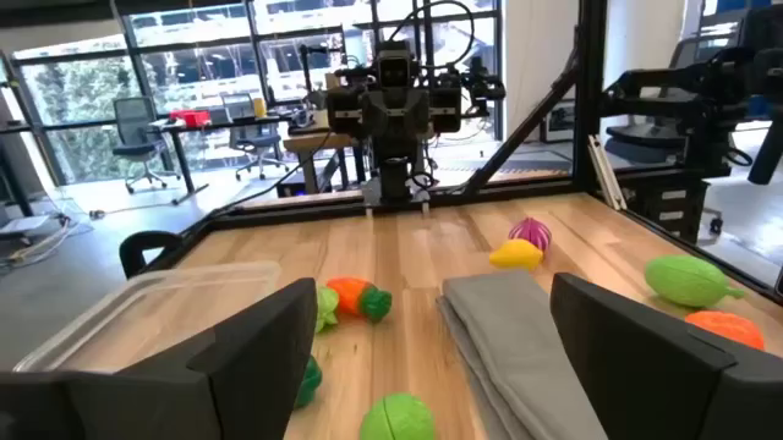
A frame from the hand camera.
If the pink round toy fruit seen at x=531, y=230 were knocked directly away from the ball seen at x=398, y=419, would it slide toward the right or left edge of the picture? right
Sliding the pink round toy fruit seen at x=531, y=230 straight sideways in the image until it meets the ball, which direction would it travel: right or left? left
